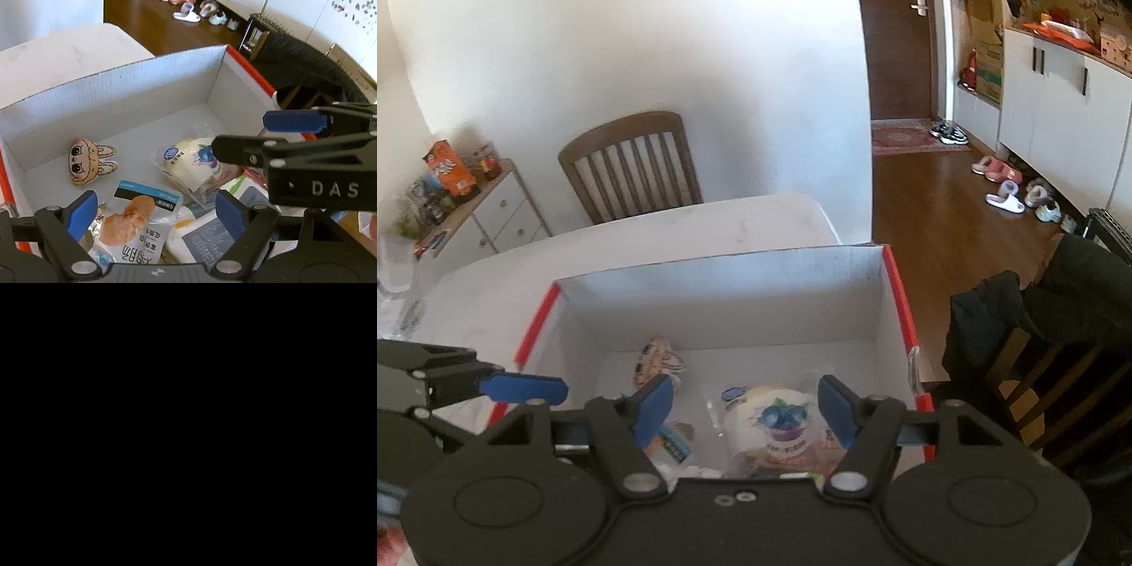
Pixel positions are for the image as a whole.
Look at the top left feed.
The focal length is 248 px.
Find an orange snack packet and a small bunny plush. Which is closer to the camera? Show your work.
Orange snack packet: pixel (133, 222), depth ≈ 20.3 cm
Small bunny plush: pixel (89, 161), depth ≈ 25.4 cm
Comparison: 20.3 < 25.4
Closer: orange snack packet
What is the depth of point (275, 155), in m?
0.109
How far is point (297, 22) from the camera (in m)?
1.397
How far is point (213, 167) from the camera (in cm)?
25.8
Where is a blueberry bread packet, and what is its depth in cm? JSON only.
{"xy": [189, 163], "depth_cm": 25.3}
